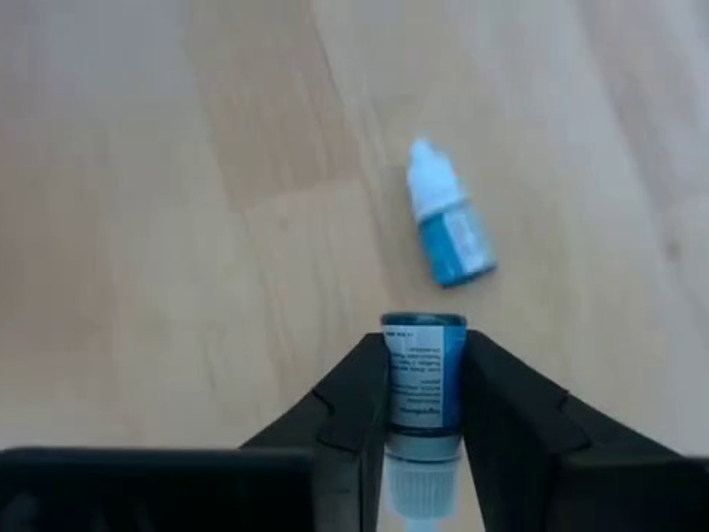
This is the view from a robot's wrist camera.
In this picture, how far from the camera is the point at (210, 457)? The estimated depth of the point at (210, 457) from the camera is 35mm.
What is the distance between the camera and the point at (11, 161)? Relative to the camera, the point at (11, 161) sits at a depth of 160mm.
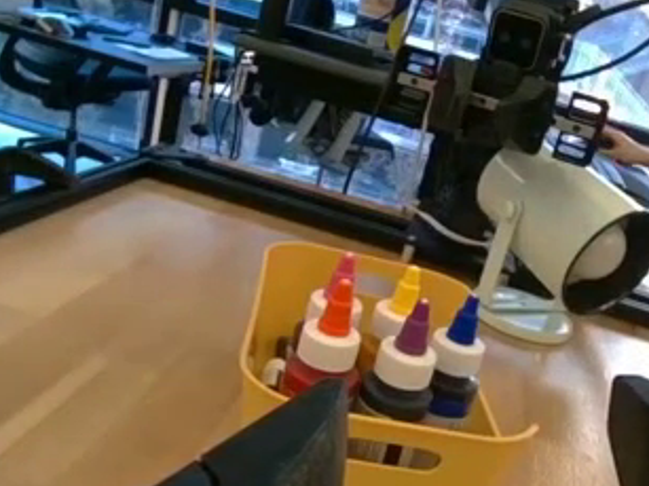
In this picture, how far from the camera is the point at (639, 87)? The estimated depth of the point at (639, 87) from the camera is 2779mm.
What is the distance between the camera and the point at (309, 41)? Relative to the camera, the point at (309, 41) sits at a depth of 1234mm.
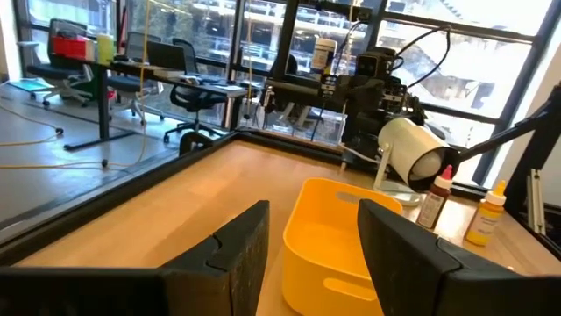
In this picture, how far from the camera is the point at (351, 280)? The estimated depth of the point at (351, 280) from the camera is 279mm.
What is the distance between the camera and the point at (161, 110)? Relative to the camera, the point at (161, 110) sits at a depth of 4187mm.
